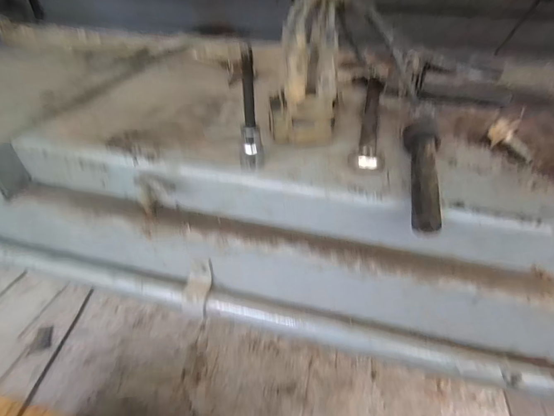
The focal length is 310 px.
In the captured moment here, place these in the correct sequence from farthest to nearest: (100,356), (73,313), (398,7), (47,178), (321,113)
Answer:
(73,313) → (100,356) → (398,7) → (47,178) → (321,113)

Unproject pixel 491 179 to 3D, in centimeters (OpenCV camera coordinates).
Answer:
(19.0, -2.5, 27.5)

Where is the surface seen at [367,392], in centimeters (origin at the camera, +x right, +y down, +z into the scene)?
(41.5, 84.9, 142.5)

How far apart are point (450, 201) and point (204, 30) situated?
4.796 feet

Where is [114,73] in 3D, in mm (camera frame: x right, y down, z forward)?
(-250, -207, 476)

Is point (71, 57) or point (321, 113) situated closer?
point (321, 113)

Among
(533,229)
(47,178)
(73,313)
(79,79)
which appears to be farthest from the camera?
(73,313)

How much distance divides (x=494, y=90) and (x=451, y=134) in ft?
0.370

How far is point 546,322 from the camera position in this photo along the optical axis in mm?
253

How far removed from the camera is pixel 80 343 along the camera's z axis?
60.74 inches

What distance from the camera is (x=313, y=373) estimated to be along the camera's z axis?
148.0cm

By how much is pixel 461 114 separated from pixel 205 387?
152.1 centimetres

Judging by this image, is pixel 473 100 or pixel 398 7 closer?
pixel 473 100

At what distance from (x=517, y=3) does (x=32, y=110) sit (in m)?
1.437

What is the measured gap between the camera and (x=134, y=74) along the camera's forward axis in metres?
0.475

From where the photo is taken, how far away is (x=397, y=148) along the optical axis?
318 mm

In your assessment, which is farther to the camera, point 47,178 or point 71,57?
point 71,57

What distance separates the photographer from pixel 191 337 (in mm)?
1591

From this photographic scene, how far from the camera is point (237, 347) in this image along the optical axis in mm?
1568

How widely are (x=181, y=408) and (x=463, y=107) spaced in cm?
155.9

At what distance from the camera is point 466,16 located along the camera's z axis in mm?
1199

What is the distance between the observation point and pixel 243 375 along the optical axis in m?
1.469

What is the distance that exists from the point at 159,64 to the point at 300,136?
341mm
